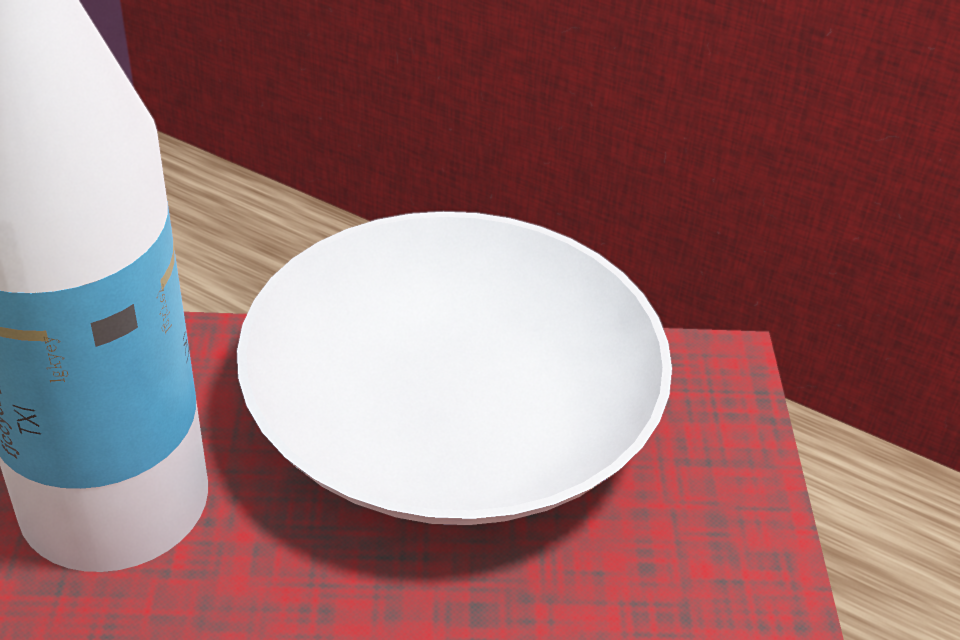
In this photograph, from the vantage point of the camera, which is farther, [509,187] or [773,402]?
[509,187]

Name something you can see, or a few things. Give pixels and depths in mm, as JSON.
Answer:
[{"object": "bowl", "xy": [454, 367], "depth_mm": 460}]

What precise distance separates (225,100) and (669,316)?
414 millimetres

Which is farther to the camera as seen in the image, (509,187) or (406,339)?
(509,187)

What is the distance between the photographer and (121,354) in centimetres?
33.9

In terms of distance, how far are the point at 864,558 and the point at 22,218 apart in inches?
10.85

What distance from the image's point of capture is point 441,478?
422mm

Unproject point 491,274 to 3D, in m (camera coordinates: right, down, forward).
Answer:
(0.004, -0.017, 0.478)

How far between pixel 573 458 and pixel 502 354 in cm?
5.8

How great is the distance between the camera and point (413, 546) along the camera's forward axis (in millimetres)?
407

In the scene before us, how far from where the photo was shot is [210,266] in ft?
1.64

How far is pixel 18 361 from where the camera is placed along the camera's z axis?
13.06 inches

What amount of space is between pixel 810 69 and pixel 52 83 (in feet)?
1.89

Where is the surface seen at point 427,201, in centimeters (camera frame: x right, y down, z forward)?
(-4.2, -9.4, 101.6)

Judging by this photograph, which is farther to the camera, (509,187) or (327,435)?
(509,187)

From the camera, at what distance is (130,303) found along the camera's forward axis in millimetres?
332

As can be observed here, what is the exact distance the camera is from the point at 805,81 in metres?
0.78

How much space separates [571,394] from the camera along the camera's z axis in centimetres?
45.0
